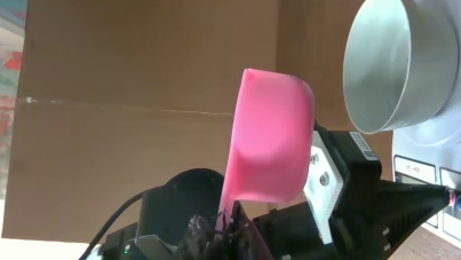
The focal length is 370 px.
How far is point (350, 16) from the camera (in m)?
0.584
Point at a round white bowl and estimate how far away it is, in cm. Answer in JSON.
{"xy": [389, 46], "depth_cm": 35.9}
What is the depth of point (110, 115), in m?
1.104
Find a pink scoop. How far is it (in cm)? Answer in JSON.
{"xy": [268, 166], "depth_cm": 10.7}
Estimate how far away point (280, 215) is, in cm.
29.9
